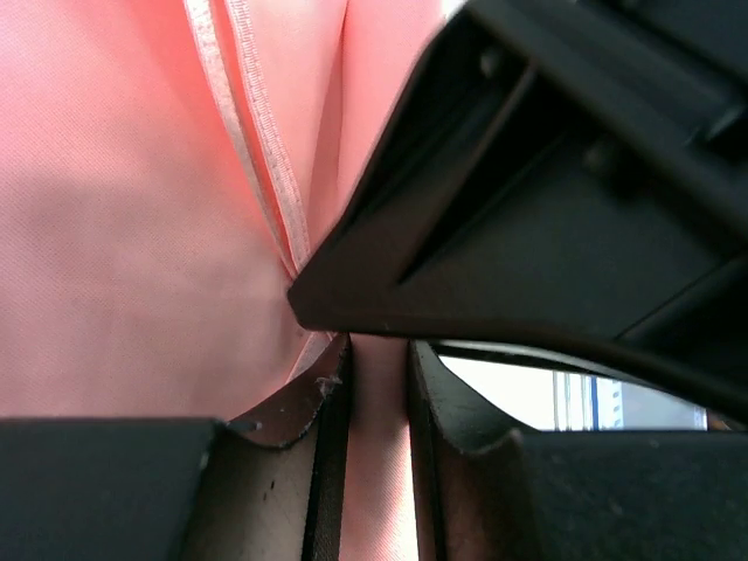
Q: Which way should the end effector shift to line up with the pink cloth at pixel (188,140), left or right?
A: Left.
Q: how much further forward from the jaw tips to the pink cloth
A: About 2.1 cm.
